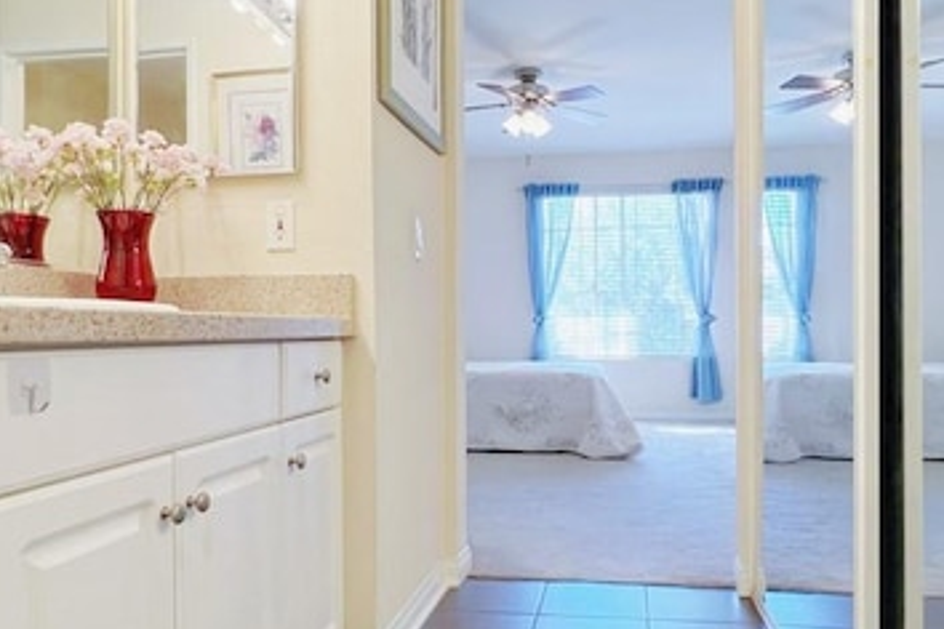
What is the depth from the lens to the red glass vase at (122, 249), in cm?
169.2
